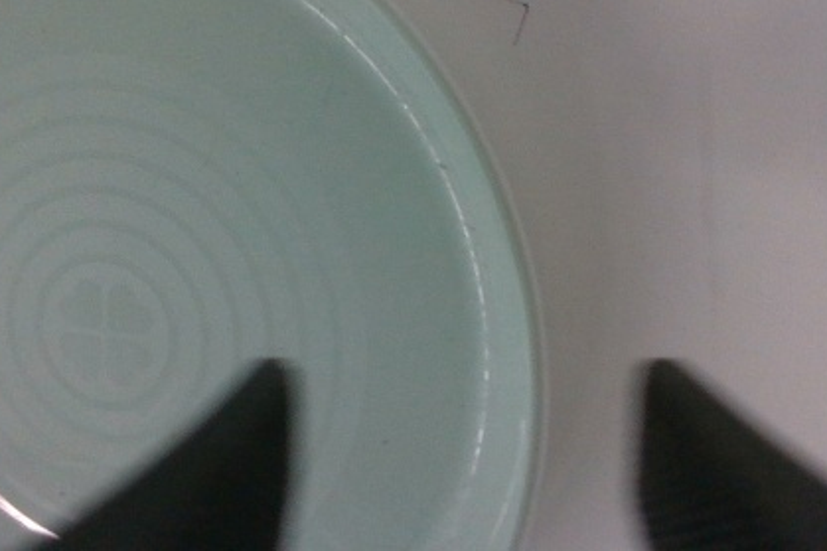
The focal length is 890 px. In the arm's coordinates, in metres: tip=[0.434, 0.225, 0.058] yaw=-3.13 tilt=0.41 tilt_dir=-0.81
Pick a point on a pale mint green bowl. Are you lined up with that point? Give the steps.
Pale mint green bowl: at (139, 182)
Spot straight below the gripper: (518, 360)
Gap right in the picture: about -0.076 m
Gap up in the picture: about 0.032 m
Picture right, in the arm's axes = (cos(yaw), sin(yaw)) = (cos(-3.13), sin(-3.13)) = (-1.000, -0.012)
Picture up, in the arm's axes = (-sin(yaw), cos(yaw)) = (0.012, -1.000)
Move = gap right * picture right + gap up * picture up = -0.076 * (-1.000, -0.012) + 0.032 * (0.012, -1.000) = (0.076, -0.031) m
Goal = tip + move = (0.434, 0.225) + (0.076, -0.031) = (0.510, 0.194) m
Distance to move = sqrt(0.076^2 + (-0.031)^2) = 0.082 m
Lined up (within 0.02 m)? 0.082 >= 0.02, so no
